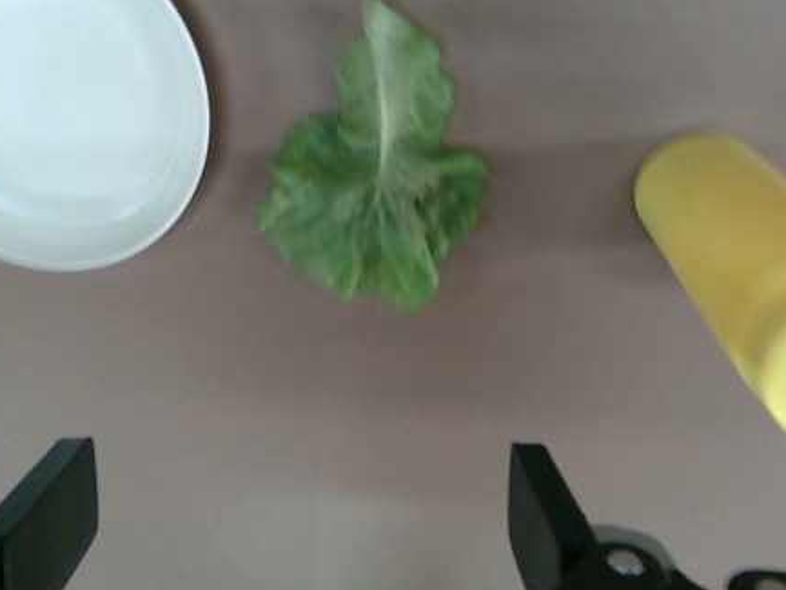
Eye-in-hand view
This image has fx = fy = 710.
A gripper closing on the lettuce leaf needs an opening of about 4.3 inches.
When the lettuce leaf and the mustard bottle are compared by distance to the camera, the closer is the mustard bottle.
